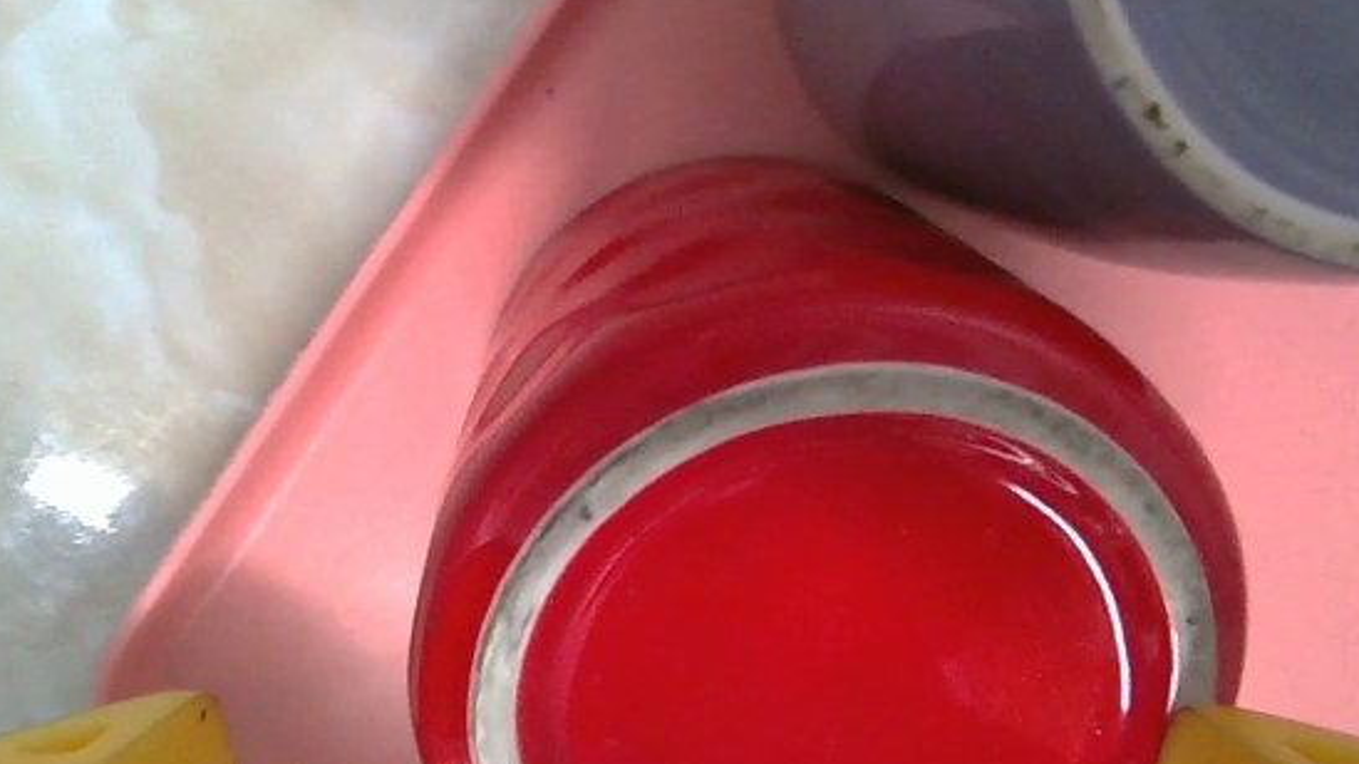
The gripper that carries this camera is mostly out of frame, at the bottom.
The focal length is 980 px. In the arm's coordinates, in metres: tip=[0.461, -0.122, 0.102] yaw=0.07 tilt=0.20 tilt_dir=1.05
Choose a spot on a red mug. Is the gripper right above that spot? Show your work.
Red mug: at (834, 581)
Where the gripper would land: (696, 748)
Error right in the image ≈ 0.010 m
Error up in the image ≈ 0.020 m
Image right, in the arm's axes = (cos(yaw), sin(yaw)) = (cos(0.07), sin(0.07)) = (0.998, 0.070)
Image up, in the arm's axes = (-sin(yaw), cos(yaw)) = (-0.070, 0.998)
Move = error right · image right + error up · image up = 0.010 · (0.998, 0.070) + 0.020 · (-0.070, 0.998) = (0.009, 0.021) m
New position = tip + move = (0.461, -0.122) + (0.009, 0.021) = (0.470, -0.101) m
Length of the move = √(0.009² + 0.021²) = 0.023 m
Lined up (within 0.02 m)? 0.023 ≥ 0.02, so no
